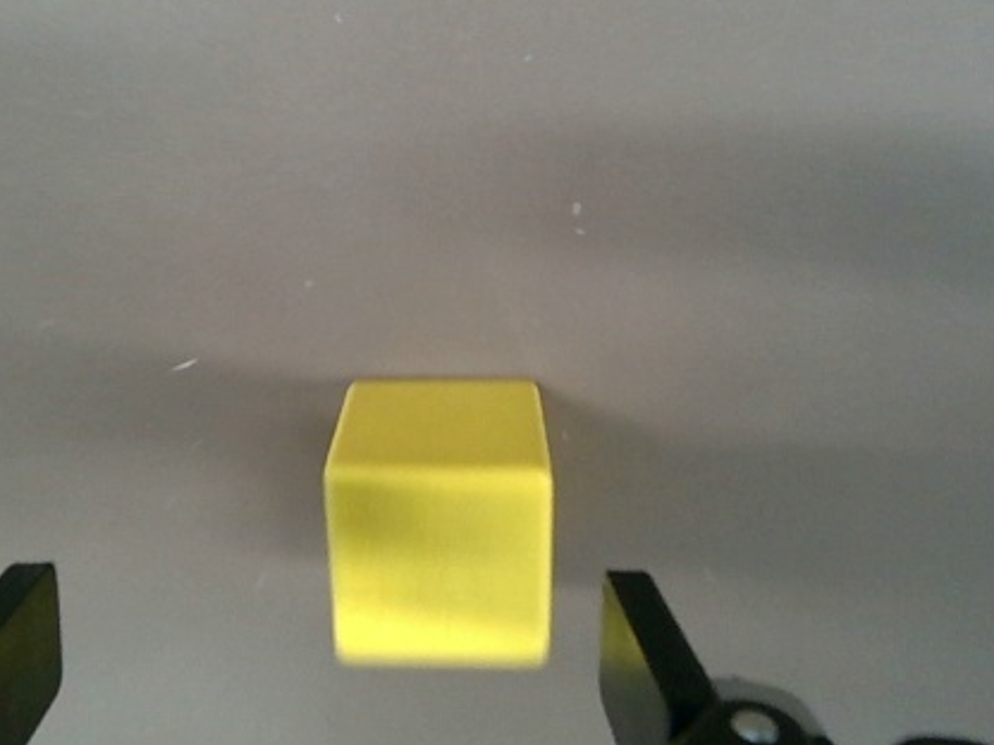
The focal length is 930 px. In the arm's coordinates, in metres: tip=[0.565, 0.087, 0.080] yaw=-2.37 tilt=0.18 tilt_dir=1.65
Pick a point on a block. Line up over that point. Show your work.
Block: pixel (438, 478)
Spot straight below the gripper: (368, 489)
Error right in the image ≈ 0.014 m
Error up in the image ≈ 0.003 m
Image right, in the arm's axes = (cos(yaw), sin(yaw)) = (cos(-2.37), sin(-2.37)) = (-0.717, -0.697)
Image up, in the arm's axes = (-sin(yaw), cos(yaw)) = (0.697, -0.717)
Move = error right × image right + error up × image up = 0.014 × (-0.717, -0.697) + 0.003 × (0.697, -0.717) = (-0.008, -0.012) m
New position = tip + move = (0.565, 0.087) + (-0.008, -0.012) = (0.557, 0.075) m
Length of the move = √((-0.008)² + (-0.012)²) = 0.014 m
Lined up to begin with (within 0.02 m)? 0.014 < 0.02, so yes
